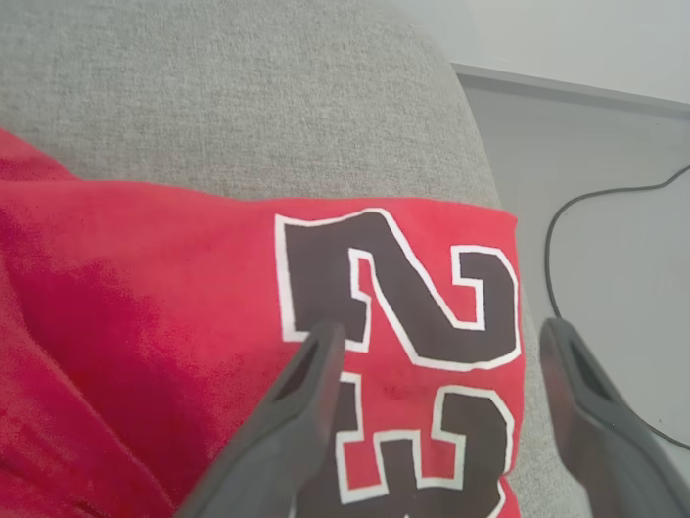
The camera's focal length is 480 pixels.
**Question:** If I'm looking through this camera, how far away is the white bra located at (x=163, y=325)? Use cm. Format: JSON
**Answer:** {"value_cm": null}

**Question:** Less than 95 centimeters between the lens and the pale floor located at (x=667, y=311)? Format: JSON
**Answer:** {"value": true}

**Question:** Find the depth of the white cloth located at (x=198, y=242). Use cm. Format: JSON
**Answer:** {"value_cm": null}

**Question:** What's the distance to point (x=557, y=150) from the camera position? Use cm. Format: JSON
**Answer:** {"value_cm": 76.7}

